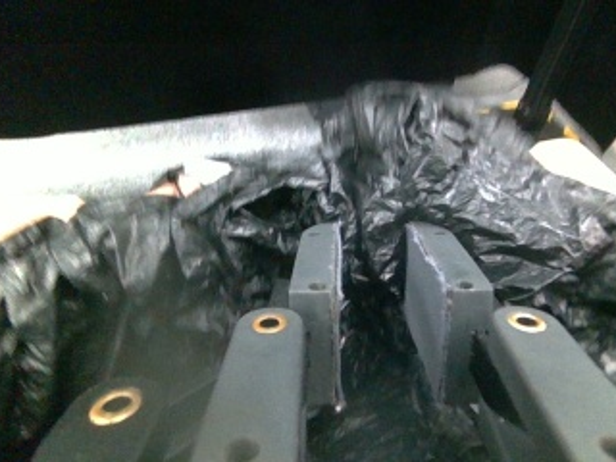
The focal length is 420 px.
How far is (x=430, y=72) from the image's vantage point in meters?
1.467

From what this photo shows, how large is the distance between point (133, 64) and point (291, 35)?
443mm

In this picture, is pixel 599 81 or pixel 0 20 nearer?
pixel 0 20

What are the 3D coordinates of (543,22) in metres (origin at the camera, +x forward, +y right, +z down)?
(1.418, 0.838, -0.743)

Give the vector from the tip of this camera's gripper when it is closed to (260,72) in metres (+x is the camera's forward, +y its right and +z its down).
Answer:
(1.176, -0.158, -0.491)

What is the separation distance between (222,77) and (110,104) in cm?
32.2

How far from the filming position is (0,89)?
111.5 cm

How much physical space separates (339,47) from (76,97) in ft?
2.519

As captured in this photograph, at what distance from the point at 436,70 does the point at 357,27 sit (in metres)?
0.372

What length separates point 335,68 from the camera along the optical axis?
1353 millimetres

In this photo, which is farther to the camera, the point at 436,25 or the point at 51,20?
the point at 436,25

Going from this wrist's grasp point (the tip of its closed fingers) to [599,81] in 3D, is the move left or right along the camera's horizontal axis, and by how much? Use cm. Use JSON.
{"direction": "right", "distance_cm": 94.6}

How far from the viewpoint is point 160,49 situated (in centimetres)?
114.8

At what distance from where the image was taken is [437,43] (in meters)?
1.378

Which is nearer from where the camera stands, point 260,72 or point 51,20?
point 51,20

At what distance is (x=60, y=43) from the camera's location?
42.09 inches

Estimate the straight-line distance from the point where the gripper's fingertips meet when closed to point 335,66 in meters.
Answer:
1.347

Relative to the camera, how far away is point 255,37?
1.199m

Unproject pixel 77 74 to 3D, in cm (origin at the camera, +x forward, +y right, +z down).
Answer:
(113.7, -60.1, -41.2)

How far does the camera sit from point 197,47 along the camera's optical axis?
1174 mm

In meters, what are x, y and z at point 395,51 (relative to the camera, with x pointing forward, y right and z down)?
(1.362, 0.291, -0.595)

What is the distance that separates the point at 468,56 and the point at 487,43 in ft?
0.253

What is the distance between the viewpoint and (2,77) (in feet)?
3.593

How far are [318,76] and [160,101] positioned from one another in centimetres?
49.1
